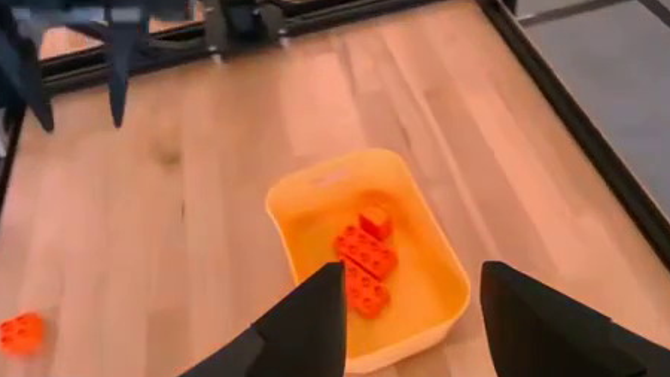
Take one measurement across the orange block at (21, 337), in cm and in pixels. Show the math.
True size ≈ 4.1 cm
Edges: (21, 315), (21, 355)
Size in the image = 355 - 315 = 40 px
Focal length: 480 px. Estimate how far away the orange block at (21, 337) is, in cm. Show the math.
Depth = focal length * true size / size in the image = 480 * 4.1 / 40 = 49.2 cm
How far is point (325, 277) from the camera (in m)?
0.093
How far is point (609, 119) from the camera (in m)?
1.656
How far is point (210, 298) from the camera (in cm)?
51.8
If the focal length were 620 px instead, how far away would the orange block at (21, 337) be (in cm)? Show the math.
Depth = focal length * true size / size in the image = 620 * 4.1 / 40 = 63.5 cm
